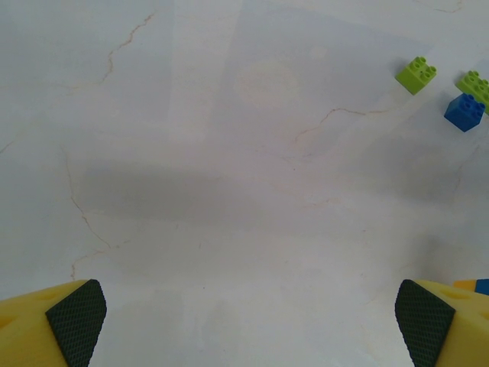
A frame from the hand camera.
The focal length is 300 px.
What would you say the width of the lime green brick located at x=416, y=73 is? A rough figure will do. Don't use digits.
Four centimetres.

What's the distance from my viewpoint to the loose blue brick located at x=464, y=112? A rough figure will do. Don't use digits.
Thirty-four centimetres.

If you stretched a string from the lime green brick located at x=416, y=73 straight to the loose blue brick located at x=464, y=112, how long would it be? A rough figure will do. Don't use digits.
Seven centimetres.

